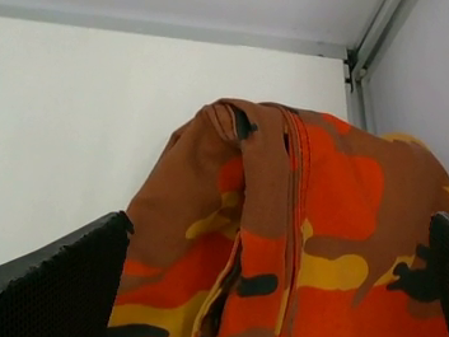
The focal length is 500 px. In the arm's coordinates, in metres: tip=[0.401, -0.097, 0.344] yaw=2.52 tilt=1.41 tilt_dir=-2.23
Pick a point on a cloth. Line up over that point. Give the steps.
Cloth: at (288, 317)
Spot straight below the gripper: (217, 329)
Gap right in the image ≈ 0.043 m
Gap up in the image ≈ 0.010 m
Image right, in the arm's axes = (cos(yaw), sin(yaw)) = (cos(2.52), sin(2.52)) = (-0.813, 0.582)
Image up, in the arm's axes = (-sin(yaw), cos(yaw)) = (-0.582, -0.813)
Move = gap right · image right + gap up · image up = 0.043 · (-0.813, 0.582) + 0.010 · (-0.582, -0.813) = (-0.041, 0.017) m
Target = tip + move = (0.401, -0.097) + (-0.041, 0.017) = (0.360, -0.080) m
Distance to move = √((-0.041)² + 0.017²) = 0.044 m
Lined up to begin with (within 0.02 m)? 0.044 ≥ 0.02, so no
